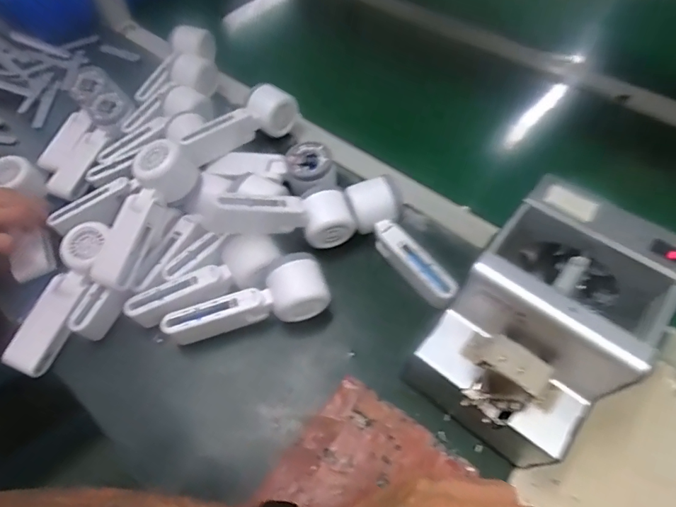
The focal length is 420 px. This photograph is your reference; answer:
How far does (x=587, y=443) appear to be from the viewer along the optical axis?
39.8 centimetres

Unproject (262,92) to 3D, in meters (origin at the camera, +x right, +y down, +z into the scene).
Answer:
(-0.099, -0.210, 0.545)

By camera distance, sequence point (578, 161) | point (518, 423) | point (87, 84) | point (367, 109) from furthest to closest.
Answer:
point (578, 161)
point (367, 109)
point (87, 84)
point (518, 423)

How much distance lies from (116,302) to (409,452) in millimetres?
320

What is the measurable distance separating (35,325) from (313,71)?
0.799 meters

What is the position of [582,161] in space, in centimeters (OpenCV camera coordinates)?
(74.4, -28.4, 135.7)

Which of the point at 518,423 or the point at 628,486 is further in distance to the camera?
the point at 628,486

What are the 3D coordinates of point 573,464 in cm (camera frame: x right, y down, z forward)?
(20.4, 18.5, 38.6)

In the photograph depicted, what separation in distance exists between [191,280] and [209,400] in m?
0.121

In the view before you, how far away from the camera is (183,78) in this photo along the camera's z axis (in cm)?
60.3

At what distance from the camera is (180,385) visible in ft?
1.353

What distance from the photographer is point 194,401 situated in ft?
1.337

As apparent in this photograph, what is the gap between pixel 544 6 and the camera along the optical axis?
1.200m

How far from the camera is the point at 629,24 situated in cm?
116.5

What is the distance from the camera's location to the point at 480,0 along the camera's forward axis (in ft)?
3.951

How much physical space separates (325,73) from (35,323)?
813mm

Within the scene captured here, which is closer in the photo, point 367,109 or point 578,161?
point 367,109

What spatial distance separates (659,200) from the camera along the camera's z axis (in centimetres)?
126.9

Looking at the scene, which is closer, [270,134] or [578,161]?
[270,134]

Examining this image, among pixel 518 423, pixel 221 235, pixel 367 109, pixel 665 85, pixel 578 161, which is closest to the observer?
pixel 518 423

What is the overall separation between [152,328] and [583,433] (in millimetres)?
431

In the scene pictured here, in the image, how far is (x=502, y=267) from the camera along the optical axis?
318 millimetres

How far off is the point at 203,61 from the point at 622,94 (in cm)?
60.2
